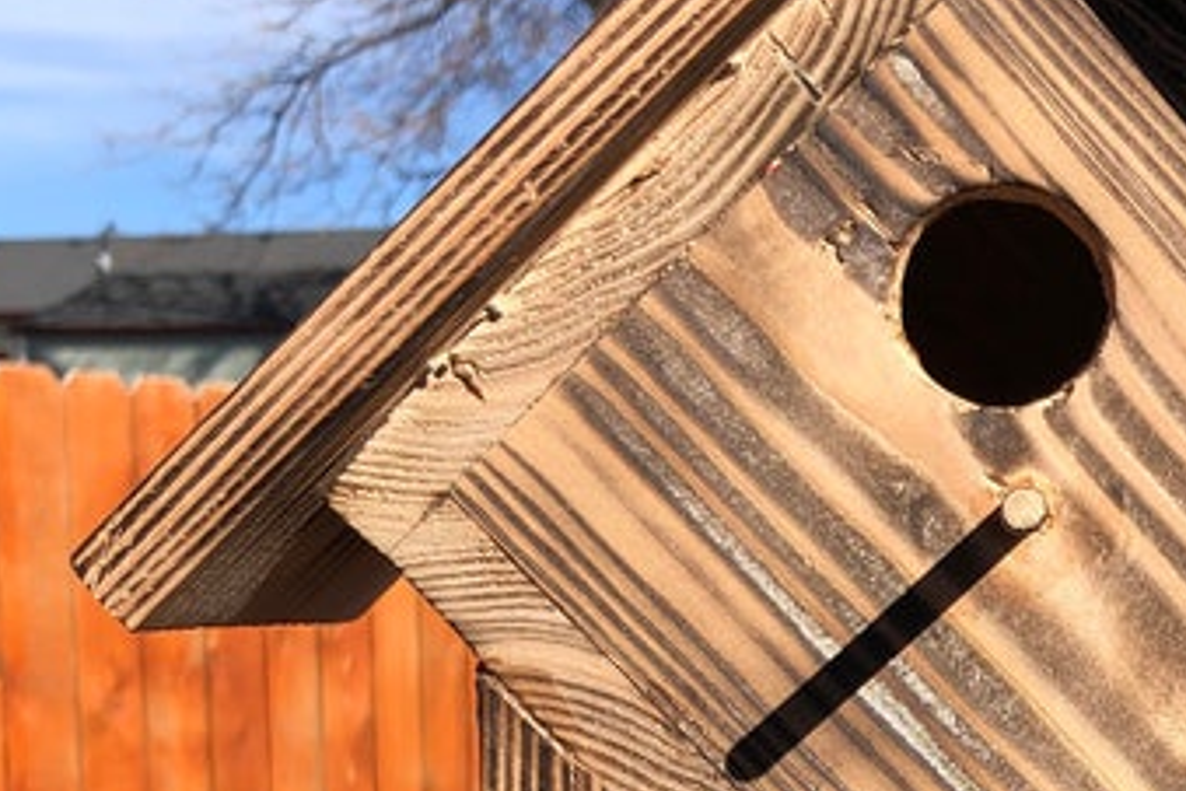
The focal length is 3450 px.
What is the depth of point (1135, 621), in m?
0.58
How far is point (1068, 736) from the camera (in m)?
0.58
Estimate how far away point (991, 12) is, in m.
0.56
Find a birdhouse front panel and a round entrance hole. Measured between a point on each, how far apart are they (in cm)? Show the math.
Birdhouse front panel: at (1002, 502), depth ≈ 56.6 cm
Round entrance hole: at (1005, 299), depth ≈ 66.8 cm
Gap across the image ≈ 5.1 cm
Depth gap = 66.8 - 56.6 = 10.2 cm
Straight-line distance = √(gap across the image² + depth gap²) = √(5.1² + 10.2²) = 11.4 cm
